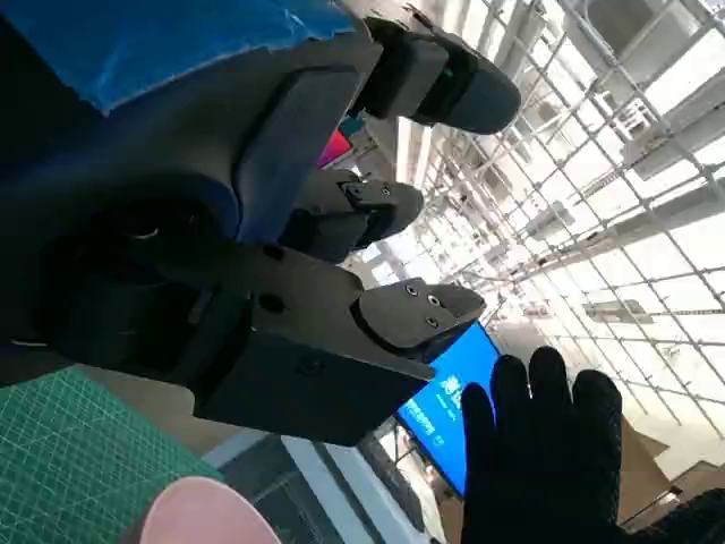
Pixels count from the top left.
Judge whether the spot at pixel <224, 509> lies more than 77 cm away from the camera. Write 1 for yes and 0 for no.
0

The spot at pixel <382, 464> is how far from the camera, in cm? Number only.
118

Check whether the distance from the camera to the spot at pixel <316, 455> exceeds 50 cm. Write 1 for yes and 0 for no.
1

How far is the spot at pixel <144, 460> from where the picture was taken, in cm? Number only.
45

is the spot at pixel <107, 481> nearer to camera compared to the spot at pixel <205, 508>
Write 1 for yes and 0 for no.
0

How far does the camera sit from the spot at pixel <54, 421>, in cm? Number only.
37

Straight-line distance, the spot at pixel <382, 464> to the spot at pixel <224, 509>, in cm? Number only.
92

